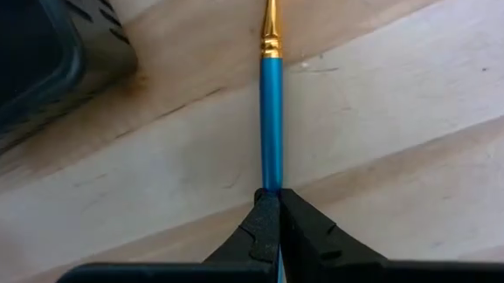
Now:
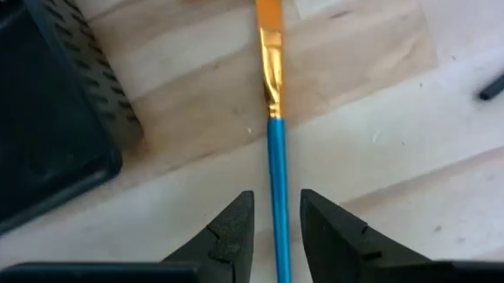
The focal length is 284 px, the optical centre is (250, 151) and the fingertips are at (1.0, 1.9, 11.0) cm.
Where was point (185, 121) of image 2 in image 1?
[189, 48]
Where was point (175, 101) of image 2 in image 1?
[177, 21]
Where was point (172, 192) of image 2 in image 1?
[169, 141]
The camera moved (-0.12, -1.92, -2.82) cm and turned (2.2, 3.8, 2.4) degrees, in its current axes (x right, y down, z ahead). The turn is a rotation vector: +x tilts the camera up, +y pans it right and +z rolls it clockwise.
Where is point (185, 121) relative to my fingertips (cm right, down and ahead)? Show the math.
Same point in image 1: (189, 48)
Lens distortion: small
Without the rotation = (189, 48) rotated by (-2.2, -3.8, -2.4) degrees = (166, 62)
Disparity in y = 62 − 121 = -59 px
Pixels from centre = 62 − 151 = -89 px
Depth = (focal length × move down − pixels from centre × move ahead) / disparity = (284 × (-1.92) − (-89) × (-2.82)) / (-59) = (-545.28 − 250.98) / (-59) = -796.26 / (-59) = 13.5 cm
Right of the camera = (x − centre x) × depth / focal length = (185 − 250) × 13.5 / 284 = -3.1 cm
Down from the camera = (y − centre y) × depth / focal length = (121 − 151) × 13.5 / 284 = -1.4 cm
From the fingertips = (right, down, depth) − fingertips = (-3.1, -1.4, 13.5) − (1.0, 1.9, 11.0) = (-4.1, -3.3, 2.5) cm
Between the fingers? no
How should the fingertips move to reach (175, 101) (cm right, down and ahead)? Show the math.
Same point in image 1: (177, 21)
Lens distortion: small
Without the rotation = (177, 21) rotated by (-2.2, -3.8, -2.4) degrees = (153, 35)
Disparity in y = 35 − 101 = -66 px
Pixels from centre = 35 − 151 = -116 px
Depth = (focal length × move down − pixels from centre × move ahead) / disparity = (284 × (-1.92) − (-116) × (-2.82)) / (-66) = (-545.28 − 327.12) / (-66) = -872.4 / (-66) = 13.2 cm
Right of the camera = (x − centre x) × depth / focal length = (175 − 250) × 13.2 / 284 = -3.5 cm
Down from the camera = (y − centre y) × depth / focal length = (101 − 151) × 13.2 / 284 = -2.3 cm
From the fingertips = (right, down, depth) − fingertips = (-3.5, -2.3, 13.2) − (1.0, 1.9, 11.0) = (-4.5, -4.2, 2.2) cm
Between the fingers? no
